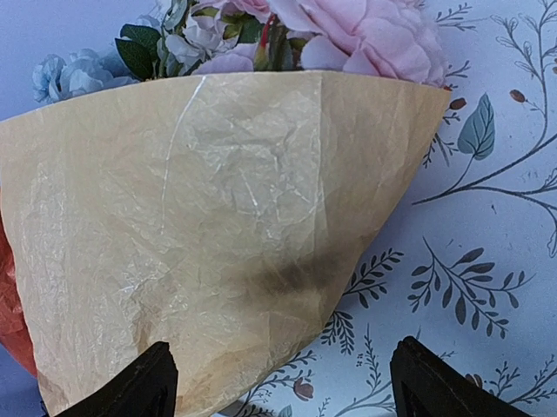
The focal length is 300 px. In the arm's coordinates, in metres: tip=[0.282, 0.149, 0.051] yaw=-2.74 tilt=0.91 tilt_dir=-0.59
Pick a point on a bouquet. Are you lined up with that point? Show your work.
Bouquet: pixel (194, 208)
Where the gripper would land if lowered straight down: (311, 348)
Gap right in the image ≈ -0.026 m
Gap up in the image ≈ 0.054 m
Image right, in the arm's axes = (cos(yaw), sin(yaw)) = (cos(-2.74), sin(-2.74)) = (-0.920, -0.391)
Image up, in the arm's axes = (-sin(yaw), cos(yaw)) = (0.391, -0.920)
Move = gap right × image right + gap up × image up = -0.026 × (-0.920, -0.391) + 0.054 × (0.391, -0.920) = (0.045, -0.040) m
Goal = tip + move = (0.282, 0.149) + (0.045, -0.040) = (0.327, 0.109) m
Length of the move = √(0.045² + (-0.040)²) = 0.060 m
Lined up (within 0.02 m)? 0.060 ≥ 0.02, so no
